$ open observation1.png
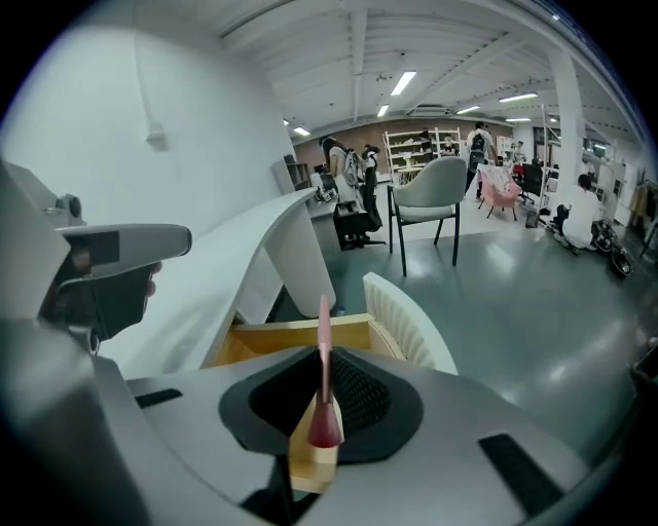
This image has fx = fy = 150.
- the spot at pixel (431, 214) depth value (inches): 33
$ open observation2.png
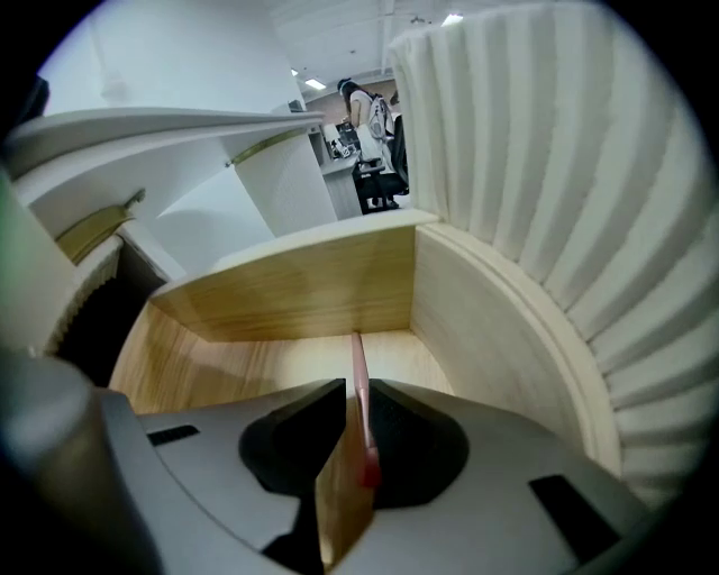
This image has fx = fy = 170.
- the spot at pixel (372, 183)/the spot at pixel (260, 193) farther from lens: spot at pixel (372, 183)
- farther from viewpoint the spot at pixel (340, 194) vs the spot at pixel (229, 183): spot at pixel (340, 194)
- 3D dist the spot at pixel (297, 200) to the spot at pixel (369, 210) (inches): 58
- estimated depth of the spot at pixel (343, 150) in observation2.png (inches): 55
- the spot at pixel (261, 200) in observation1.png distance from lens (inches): 45
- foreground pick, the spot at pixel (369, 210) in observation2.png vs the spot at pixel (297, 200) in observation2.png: spot at pixel (297, 200) in observation2.png
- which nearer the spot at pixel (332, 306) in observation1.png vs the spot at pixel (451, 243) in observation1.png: spot at pixel (332, 306) in observation1.png
